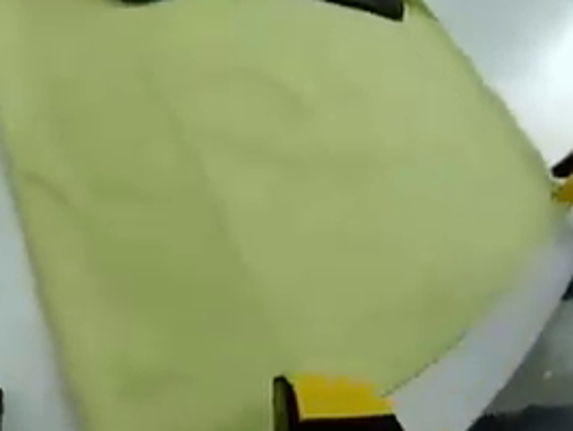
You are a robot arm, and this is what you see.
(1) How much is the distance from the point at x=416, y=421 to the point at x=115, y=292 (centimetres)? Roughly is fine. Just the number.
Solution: 14
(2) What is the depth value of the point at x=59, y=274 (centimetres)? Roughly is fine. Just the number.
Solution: 15
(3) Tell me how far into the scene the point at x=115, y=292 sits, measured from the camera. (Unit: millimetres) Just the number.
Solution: 153
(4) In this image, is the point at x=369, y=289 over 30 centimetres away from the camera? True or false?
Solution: False
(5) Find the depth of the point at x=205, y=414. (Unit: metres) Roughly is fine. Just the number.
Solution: 0.14
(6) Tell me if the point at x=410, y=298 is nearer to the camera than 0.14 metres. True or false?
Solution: False
